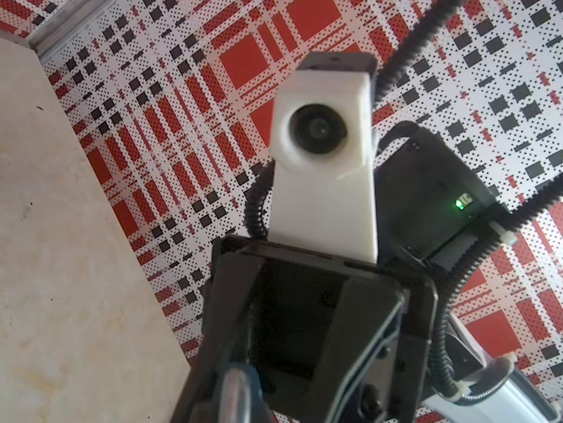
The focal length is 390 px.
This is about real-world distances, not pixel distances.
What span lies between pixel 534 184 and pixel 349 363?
65.6 centimetres

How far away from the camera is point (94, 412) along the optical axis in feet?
1.497

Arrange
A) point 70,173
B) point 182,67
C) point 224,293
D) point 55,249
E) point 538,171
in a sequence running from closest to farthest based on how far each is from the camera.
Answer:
point 224,293 → point 55,249 → point 70,173 → point 538,171 → point 182,67

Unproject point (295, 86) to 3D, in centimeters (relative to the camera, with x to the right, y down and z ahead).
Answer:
(0.4, -4.1, 13.9)

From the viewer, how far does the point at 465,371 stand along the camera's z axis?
11.13 inches

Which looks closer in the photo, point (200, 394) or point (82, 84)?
point (200, 394)

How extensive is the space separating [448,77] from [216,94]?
38.7 centimetres

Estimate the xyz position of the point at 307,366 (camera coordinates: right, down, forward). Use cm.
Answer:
(1.0, 6.5, 17.9)

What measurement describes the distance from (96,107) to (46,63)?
135 millimetres

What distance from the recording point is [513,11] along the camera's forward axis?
64.2cm

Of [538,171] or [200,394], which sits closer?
[200,394]

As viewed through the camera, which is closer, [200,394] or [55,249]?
[200,394]

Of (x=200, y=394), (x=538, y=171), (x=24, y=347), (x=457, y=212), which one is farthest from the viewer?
(x=538, y=171)

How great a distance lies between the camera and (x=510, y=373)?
0.300 m

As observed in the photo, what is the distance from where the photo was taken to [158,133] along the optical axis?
2.395 feet

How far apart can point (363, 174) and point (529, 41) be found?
0.637 m

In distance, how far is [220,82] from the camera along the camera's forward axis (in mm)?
706

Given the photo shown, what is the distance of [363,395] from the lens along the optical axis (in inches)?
6.24

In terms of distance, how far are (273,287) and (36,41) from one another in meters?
0.789

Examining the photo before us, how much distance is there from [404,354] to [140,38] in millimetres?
732

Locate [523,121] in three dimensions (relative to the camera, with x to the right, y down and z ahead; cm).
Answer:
(36.8, -13.1, 65.9)

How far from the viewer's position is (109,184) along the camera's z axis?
754mm

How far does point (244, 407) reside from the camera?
0.081 m
